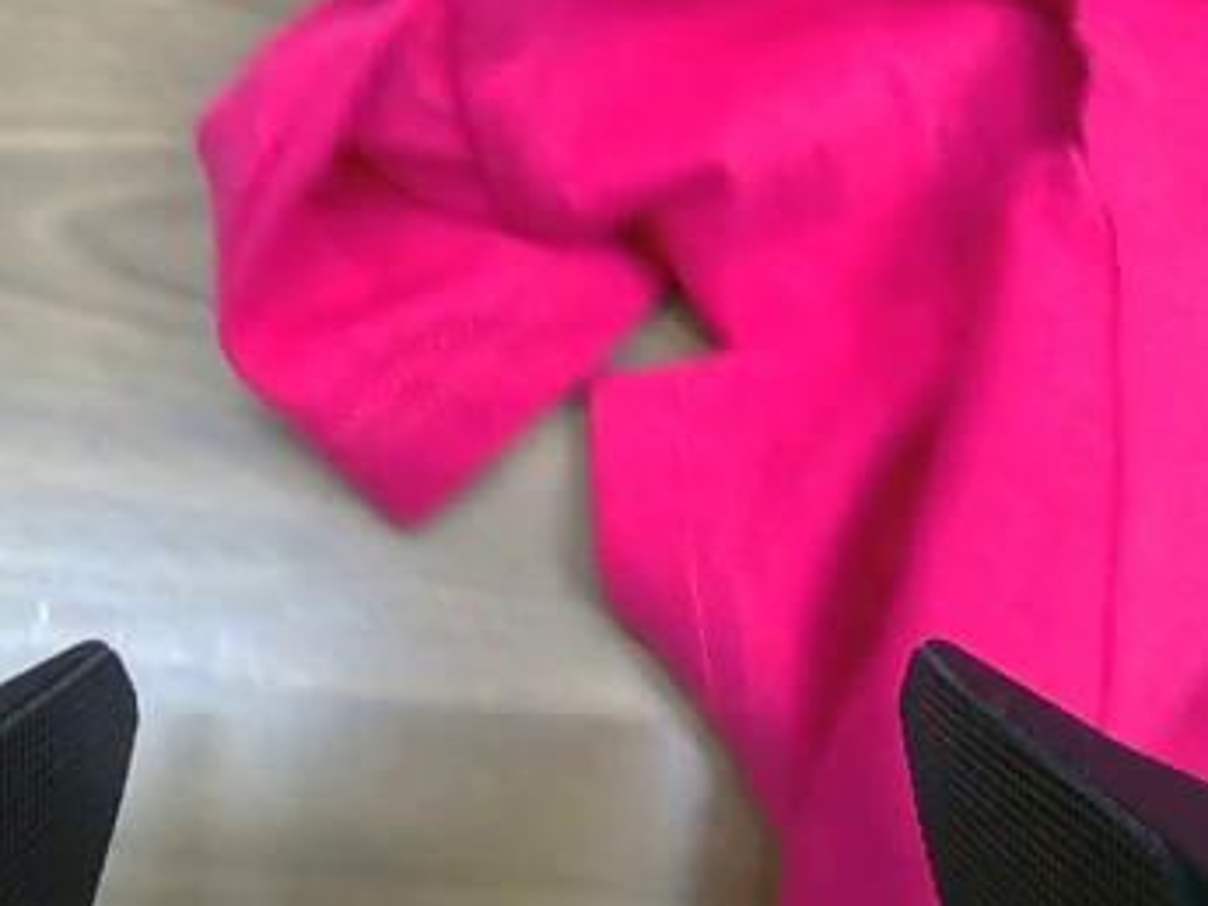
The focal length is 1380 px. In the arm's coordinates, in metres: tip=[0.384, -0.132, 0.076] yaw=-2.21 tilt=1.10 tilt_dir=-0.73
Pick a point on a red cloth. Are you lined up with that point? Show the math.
Red cloth: at (1059, 36)
Where the gripper would land if lowered straight down: (456, 717)
Error right in the picture ~ 0.097 m
Error up in the picture ~ 0.111 m
Picture right, in the arm's axes = (cos(yaw), sin(yaw)) = (cos(-2.21), sin(-2.21)) = (-0.597, -0.803)
Picture up, in the arm's axes = (-sin(yaw), cos(yaw)) = (0.803, -0.597)
Move = error right * picture right + error up * picture up = 0.097 * (-0.597, -0.803) + 0.111 * (0.803, -0.597) = (0.031, -0.144) m
Target = tip + move = (0.384, -0.132) + (0.031, -0.144) = (0.415, -0.276) m
Length of the move = sqrt(0.031**2 + (-0.144)**2) = 0.147 m
Lined up (within 0.02 m)? 0.147 >= 0.02, so no
